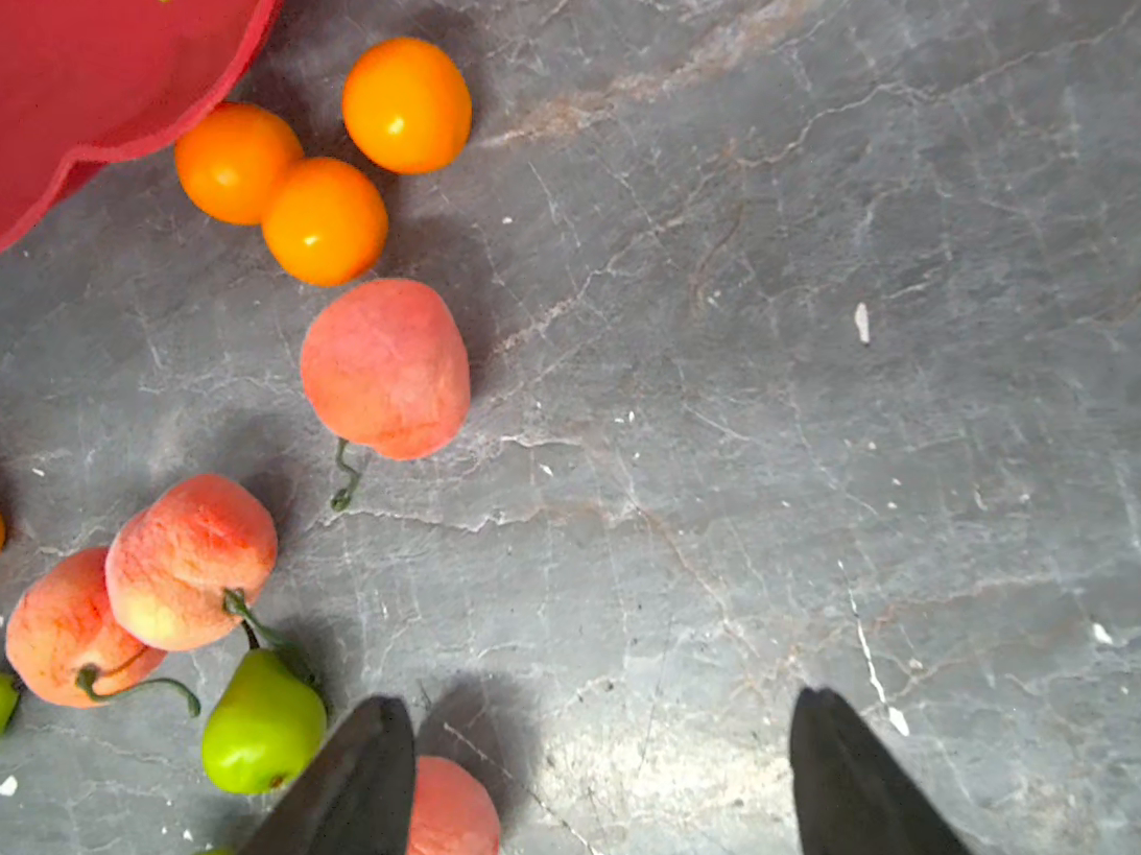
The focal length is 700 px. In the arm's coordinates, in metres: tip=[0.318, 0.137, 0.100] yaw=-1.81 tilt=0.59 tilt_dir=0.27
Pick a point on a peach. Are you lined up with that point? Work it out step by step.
Peach: pixel (459, 834)
Spot straight below the gripper: (700, 550)
Offset right in the picture ≈ -0.055 m
Offset up in the picture ≈ -0.062 m
Picture right, in the arm's axes = (cos(yaw), sin(yaw)) = (cos(-1.81), sin(-1.81)) = (-0.237, -0.972)
Picture up, in the arm's axes = (-sin(yaw), cos(yaw)) = (0.972, -0.237)
Move = offset right × picture right + offset up × picture up = -0.055 × (-0.237, -0.972) + (-0.062) × (0.972, -0.237) = (-0.047, 0.068) m
Target = tip + move = (0.318, 0.137) + (-0.047, 0.068) = (0.271, 0.205) m
Length of the move = √((-0.047)² + 0.068²) = 0.083 m
Lined up (within 0.02 m)? 0.083 ≥ 0.02, so no
